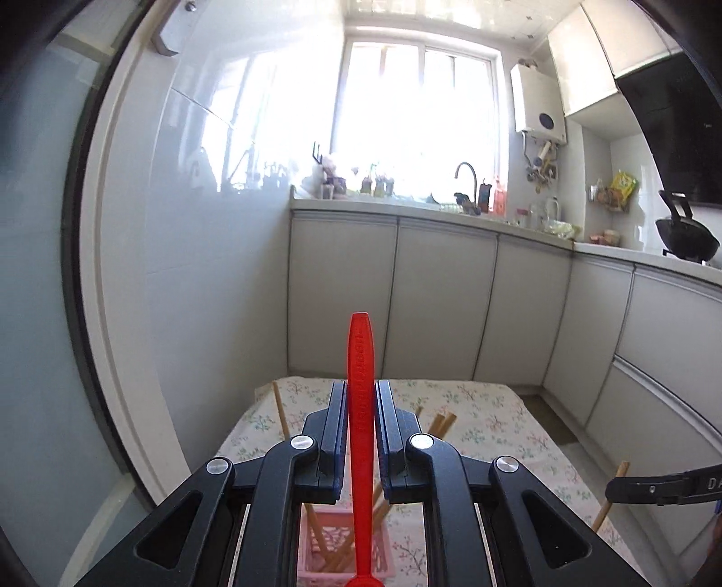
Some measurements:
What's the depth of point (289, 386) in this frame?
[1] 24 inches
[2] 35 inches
[1]
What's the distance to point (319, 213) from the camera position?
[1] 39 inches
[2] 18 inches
[1]
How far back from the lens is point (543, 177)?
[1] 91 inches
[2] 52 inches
[2]
